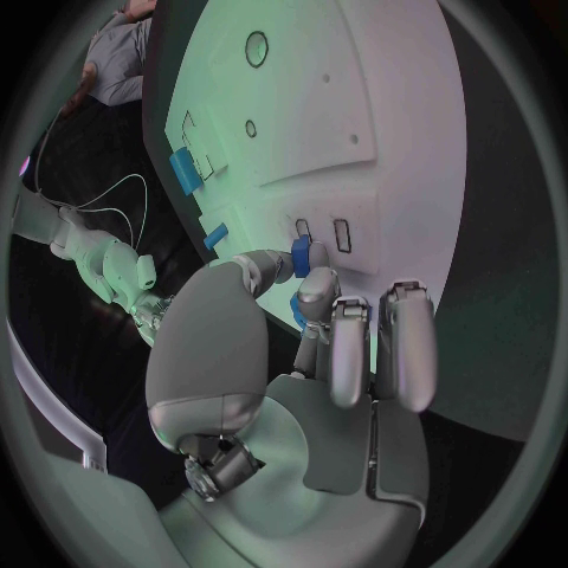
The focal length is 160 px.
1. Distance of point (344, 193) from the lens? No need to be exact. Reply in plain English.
It's 0.10 m away.
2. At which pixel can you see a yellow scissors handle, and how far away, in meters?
I don't see any yellow scissors handle in this image.
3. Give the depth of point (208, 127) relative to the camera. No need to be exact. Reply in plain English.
It's 0.13 m away.
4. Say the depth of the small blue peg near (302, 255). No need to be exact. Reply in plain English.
I'd say 0.13 m.
